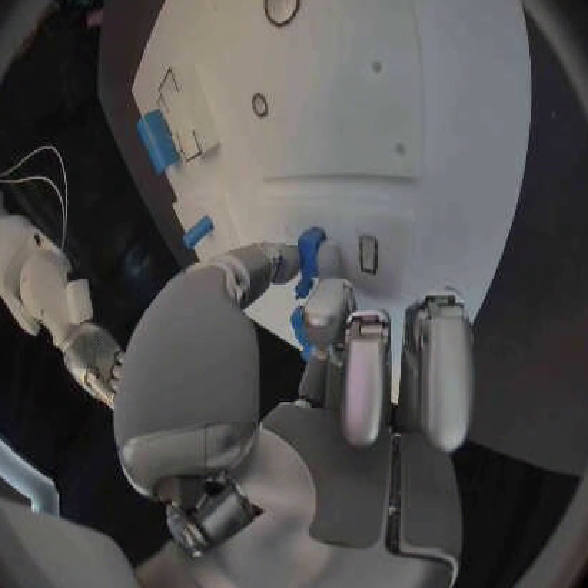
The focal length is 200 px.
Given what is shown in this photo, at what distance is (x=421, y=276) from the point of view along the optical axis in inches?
4.25

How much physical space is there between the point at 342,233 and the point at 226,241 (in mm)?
152

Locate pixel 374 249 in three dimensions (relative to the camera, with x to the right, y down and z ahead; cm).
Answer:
(5.1, -2.3, 11.7)

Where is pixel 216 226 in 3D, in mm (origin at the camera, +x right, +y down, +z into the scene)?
(-94, -66, 222)

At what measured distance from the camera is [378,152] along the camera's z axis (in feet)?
0.270

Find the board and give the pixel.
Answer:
(417, 79)

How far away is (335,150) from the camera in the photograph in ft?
0.310

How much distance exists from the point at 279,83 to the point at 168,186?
0.268 m

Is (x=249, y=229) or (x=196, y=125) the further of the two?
(x=249, y=229)

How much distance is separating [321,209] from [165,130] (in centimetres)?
20.5

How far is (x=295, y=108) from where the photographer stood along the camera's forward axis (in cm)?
9.2

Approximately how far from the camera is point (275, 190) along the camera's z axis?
0.463ft

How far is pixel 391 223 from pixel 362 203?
0.063ft

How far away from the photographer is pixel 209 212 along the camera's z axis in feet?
0.706

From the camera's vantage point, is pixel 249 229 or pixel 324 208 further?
pixel 249 229

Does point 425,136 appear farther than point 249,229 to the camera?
No

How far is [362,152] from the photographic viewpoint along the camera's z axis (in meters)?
0.087

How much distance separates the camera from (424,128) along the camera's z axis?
0.066 m
